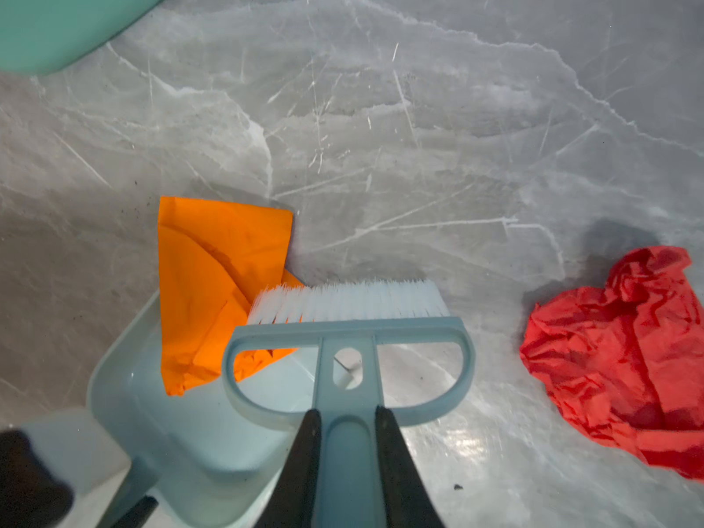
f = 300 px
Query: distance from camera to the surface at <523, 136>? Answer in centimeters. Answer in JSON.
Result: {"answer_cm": 18.4}
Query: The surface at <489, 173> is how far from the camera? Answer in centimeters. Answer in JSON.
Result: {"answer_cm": 18.5}
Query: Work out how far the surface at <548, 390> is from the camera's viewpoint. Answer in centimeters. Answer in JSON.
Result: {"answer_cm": 17.4}
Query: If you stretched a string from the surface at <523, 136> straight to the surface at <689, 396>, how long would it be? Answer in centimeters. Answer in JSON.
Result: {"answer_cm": 15.4}
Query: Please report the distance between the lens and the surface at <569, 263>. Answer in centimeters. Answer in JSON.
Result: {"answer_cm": 17.9}
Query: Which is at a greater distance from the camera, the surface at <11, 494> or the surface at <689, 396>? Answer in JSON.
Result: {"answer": "surface at <689, 396>"}
